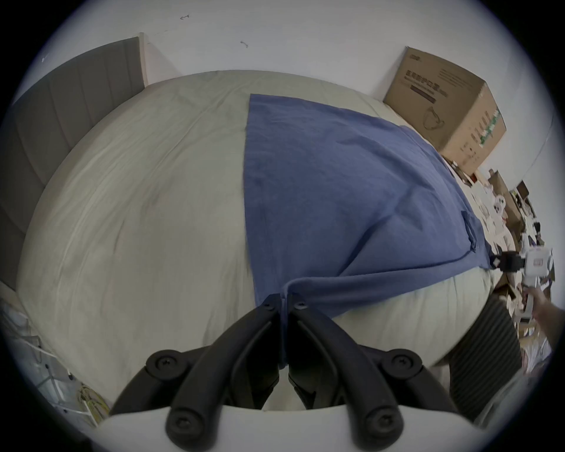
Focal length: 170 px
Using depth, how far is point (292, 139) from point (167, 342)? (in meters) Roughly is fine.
0.29 meters
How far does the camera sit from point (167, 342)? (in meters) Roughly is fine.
0.09 meters
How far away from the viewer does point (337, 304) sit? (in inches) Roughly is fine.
5 inches
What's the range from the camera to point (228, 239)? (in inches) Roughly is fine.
6 inches
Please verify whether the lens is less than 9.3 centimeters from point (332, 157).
No
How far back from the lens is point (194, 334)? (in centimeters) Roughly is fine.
10 centimeters
